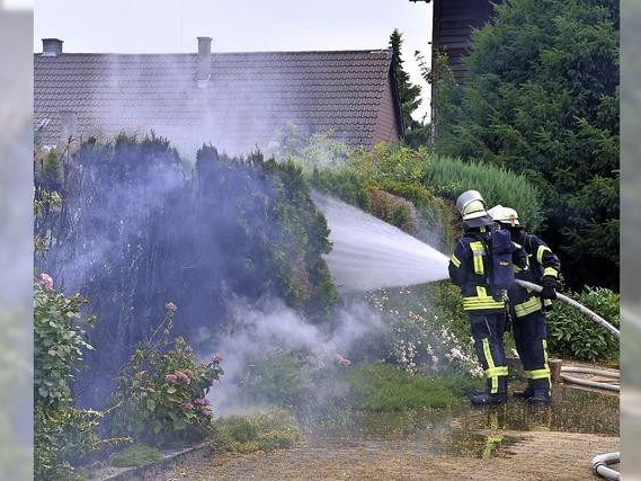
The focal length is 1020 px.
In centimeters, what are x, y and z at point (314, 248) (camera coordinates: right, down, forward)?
(-4, 6, 784)

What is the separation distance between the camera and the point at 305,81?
1655 centimetres

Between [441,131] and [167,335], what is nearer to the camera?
[167,335]

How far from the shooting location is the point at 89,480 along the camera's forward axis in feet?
15.9

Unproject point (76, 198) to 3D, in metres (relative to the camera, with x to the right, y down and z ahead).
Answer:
(-1.43, -0.24, 5.97)

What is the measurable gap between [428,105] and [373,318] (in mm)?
11918

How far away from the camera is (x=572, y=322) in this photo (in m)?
10.9

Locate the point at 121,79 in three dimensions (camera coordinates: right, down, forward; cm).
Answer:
(-226, -183, 1156)

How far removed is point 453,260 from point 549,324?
11.8ft

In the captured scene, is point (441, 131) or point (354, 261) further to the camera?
point (441, 131)

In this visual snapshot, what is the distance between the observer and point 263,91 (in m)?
14.6

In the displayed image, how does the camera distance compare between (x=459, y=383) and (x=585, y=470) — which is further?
(x=459, y=383)

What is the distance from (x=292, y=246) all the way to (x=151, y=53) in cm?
441

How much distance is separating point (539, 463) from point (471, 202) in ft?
8.53

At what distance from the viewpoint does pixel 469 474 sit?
18.2ft

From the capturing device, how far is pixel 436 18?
1699 centimetres

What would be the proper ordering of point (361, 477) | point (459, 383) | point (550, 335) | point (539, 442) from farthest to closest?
point (550, 335) > point (459, 383) > point (539, 442) > point (361, 477)

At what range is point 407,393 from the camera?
307 inches

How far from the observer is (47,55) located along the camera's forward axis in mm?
12928

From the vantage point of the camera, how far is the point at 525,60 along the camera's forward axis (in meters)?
13.2

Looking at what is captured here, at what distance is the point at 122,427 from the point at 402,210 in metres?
4.75

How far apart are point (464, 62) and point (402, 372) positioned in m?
6.90

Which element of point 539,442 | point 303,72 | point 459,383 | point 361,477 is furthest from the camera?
point 303,72
